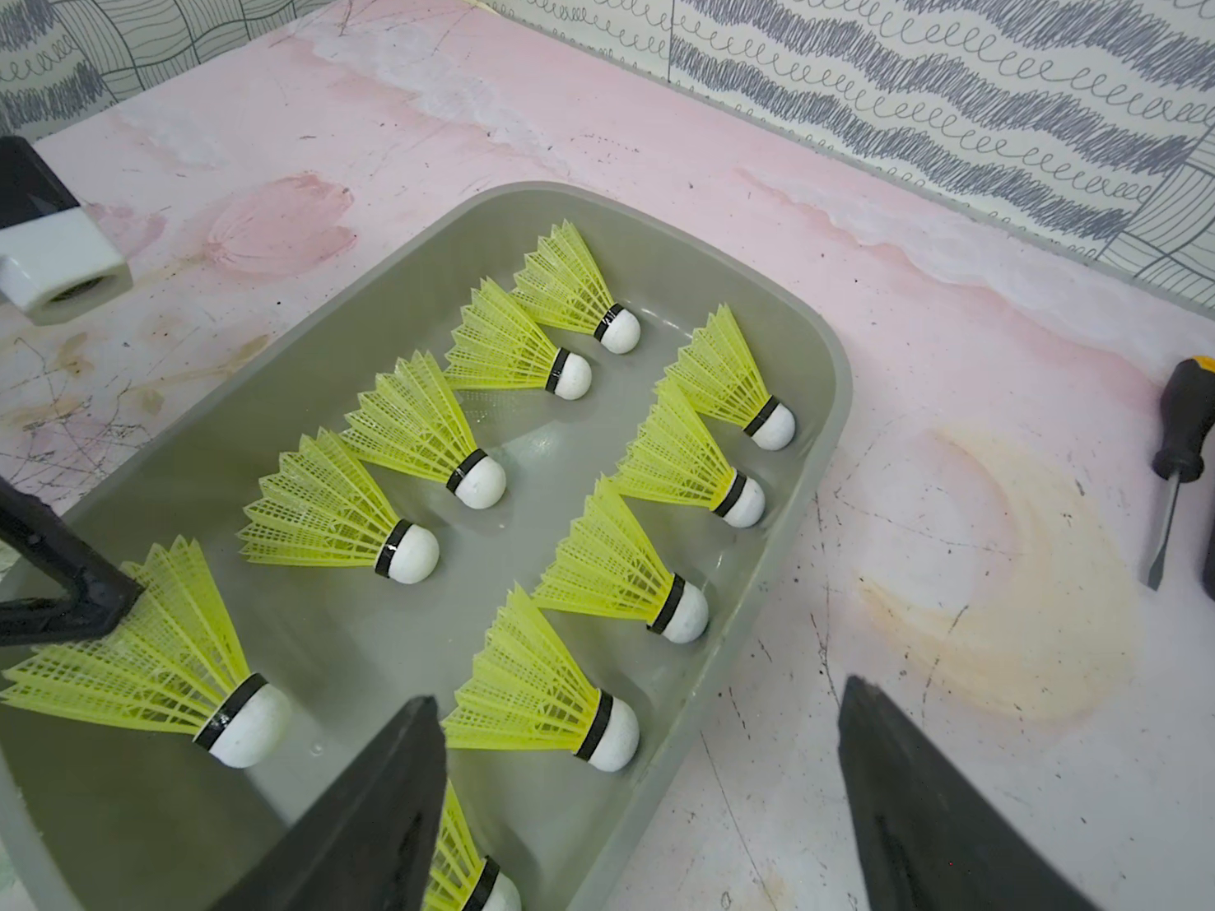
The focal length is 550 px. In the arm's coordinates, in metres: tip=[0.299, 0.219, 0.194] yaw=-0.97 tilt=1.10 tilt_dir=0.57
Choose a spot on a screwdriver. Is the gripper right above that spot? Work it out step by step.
Screwdriver: pixel (1197, 394)
Spot straight below the gripper: (619, 792)
Offset right in the picture ≈ 0.339 m
Offset up in the picture ≈ 0.186 m
Picture right, in the arm's axes = (cos(yaw), sin(yaw)) = (cos(-0.97), sin(-0.97)) = (0.565, -0.825)
Picture up, in the arm's axes = (-sin(yaw), cos(yaw)) = (0.825, 0.565)
Move = offset right × picture right + offset up × picture up = 0.339 × (0.565, -0.825) + 0.186 × (0.825, 0.565) = (0.345, -0.175) m
Goal = tip + move = (0.299, 0.219) + (0.345, -0.175) = (0.644, 0.044) m
Length of the move = √(0.345² + (-0.175)²) = 0.387 m
Lined up (within 0.02 m)? 0.387 ≥ 0.02, so no
